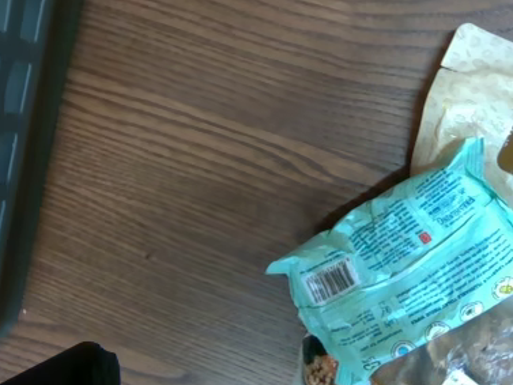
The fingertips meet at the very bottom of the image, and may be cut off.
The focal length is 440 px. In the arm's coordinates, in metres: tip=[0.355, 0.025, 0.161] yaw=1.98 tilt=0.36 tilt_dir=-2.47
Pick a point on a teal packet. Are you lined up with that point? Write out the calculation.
Teal packet: at (433, 252)
Where the gripper would land: (346, 251)
Error right in the picture ≈ 0.042 m
Error up in the picture ≈ 0.002 m
Picture right, in the arm's axes = (cos(yaw), sin(yaw)) = (cos(1.98), sin(1.98)) = (-0.398, 0.917)
Picture up, in the arm's axes = (-sin(yaw), cos(yaw)) = (-0.917, -0.398)
Move = error right × picture right + error up × picture up = 0.042 × (-0.398, 0.917) + 0.002 × (-0.917, -0.398) = (-0.019, 0.038) m
Goal = tip + move = (0.355, 0.025) + (-0.019, 0.038) = (0.336, 0.063) m
Distance to move = √((-0.019)² + 0.038²) = 0.042 m
Lined up (within 0.02 m)? 0.042 ≥ 0.02, so no
